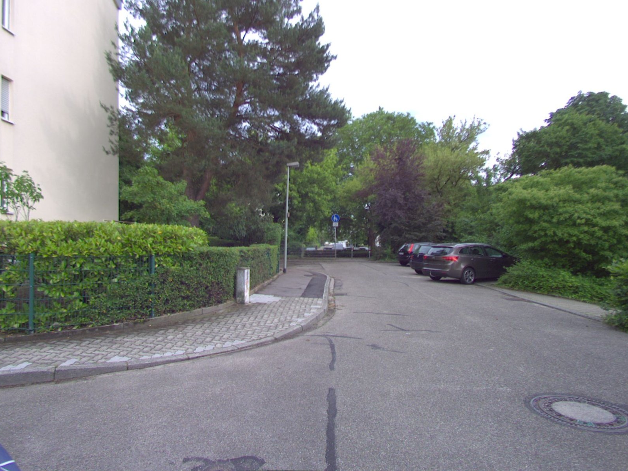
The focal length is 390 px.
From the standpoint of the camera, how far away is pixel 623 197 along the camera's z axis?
46.6 ft

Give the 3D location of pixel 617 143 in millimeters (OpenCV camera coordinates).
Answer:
(21839, -6448, 30029)

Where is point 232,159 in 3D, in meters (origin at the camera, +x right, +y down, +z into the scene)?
(-3.07, -2.74, 14.41)

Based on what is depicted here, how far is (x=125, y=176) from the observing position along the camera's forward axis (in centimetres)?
3212

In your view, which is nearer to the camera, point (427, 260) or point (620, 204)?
point (620, 204)

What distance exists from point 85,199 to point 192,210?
7893 millimetres

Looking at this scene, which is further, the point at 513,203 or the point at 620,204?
the point at 513,203

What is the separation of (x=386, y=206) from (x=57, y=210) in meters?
20.1

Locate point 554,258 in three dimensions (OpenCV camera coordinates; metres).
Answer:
(8.13, 0.75, 13.99)

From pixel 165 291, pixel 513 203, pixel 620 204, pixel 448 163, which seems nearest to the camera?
pixel 165 291

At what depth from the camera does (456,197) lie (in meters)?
32.8

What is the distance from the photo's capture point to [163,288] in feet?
21.4

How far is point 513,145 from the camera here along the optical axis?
1217 inches

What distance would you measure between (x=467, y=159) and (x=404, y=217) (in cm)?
764

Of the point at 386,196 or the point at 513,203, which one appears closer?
the point at 513,203

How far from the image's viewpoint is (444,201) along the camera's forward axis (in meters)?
31.8

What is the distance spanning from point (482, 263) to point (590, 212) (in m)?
3.74

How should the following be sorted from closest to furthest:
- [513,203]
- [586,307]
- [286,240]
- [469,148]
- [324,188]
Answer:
[586,307] → [513,203] → [286,240] → [324,188] → [469,148]

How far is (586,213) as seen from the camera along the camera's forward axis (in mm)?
12915

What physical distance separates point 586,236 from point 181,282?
1238 centimetres

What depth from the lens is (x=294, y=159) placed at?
1811cm

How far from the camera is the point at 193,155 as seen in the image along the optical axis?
1421 cm

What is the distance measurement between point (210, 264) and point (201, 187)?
1131 centimetres
